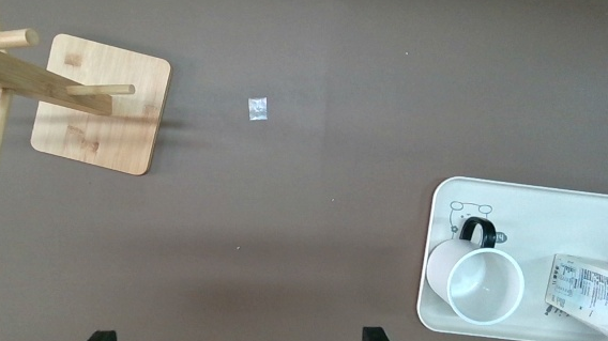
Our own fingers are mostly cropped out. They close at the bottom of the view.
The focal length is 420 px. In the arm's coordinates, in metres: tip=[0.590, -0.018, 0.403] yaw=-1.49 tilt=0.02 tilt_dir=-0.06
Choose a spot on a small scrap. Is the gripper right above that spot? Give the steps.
Small scrap: pixel (258, 109)
Going straight down, the gripper lands at: (261, 205)
Gap right in the image: about -0.001 m
Gap up in the image: about 0.132 m
Image right, in the arm's axes = (cos(yaw), sin(yaw)) = (cos(-1.49), sin(-1.49)) = (0.081, -0.997)
Image up, in the arm's axes = (-sin(yaw), cos(yaw)) = (0.997, 0.081)
Move = gap right * image right + gap up * image up = -0.001 * (0.081, -0.997) + 0.132 * (0.997, 0.081) = (0.132, 0.012) m
Target = tip + move = (0.590, -0.018) + (0.132, 0.012) = (0.722, -0.006) m
Distance to move = sqrt(0.132^2 + 0.012^2) = 0.133 m
Lined up (within 0.02 m)? 0.133 >= 0.02, so no
